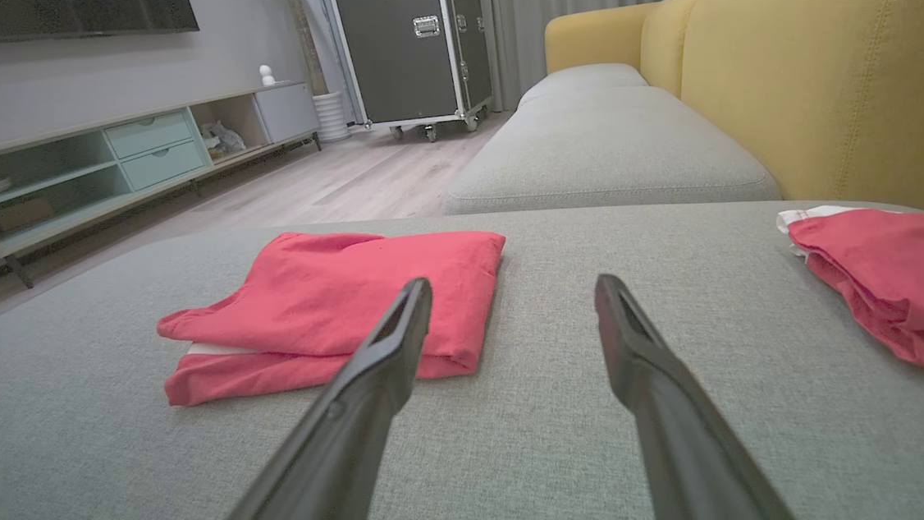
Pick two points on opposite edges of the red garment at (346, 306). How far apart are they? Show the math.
Physical span ≈ 22.5 cm
Endpoints: (158, 328), (493, 290)
Apparent span = √((493 − 158)² + (328 − 290)²) = 337 px
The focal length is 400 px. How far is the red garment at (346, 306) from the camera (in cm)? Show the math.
Depth = focal length × physical span / apparent span = 400 × 22.5 / 337 = 26.7 cm
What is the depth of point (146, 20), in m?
2.04
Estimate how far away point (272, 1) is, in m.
2.96
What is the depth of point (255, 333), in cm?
25.8
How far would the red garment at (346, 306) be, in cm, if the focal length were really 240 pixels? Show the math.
Depth = focal length × physical span / apparent span = 240 × 22.5 / 337 = 16.0 cm
